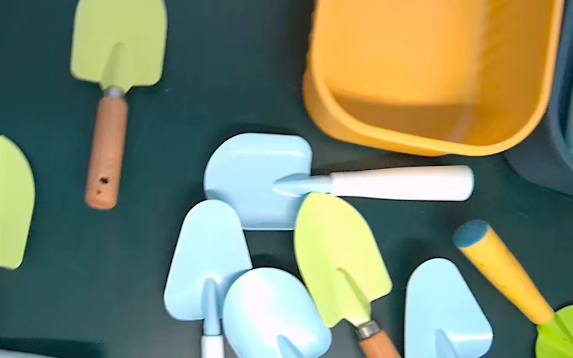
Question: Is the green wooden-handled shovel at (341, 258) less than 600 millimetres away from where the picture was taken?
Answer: Yes

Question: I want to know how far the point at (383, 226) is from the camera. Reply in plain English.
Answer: Maybe 358 millimetres.

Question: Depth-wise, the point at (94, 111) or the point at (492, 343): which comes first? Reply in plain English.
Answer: Closer: the point at (94, 111)

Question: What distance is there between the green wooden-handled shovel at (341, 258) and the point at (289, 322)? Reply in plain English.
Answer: Approximately 64 millimetres.

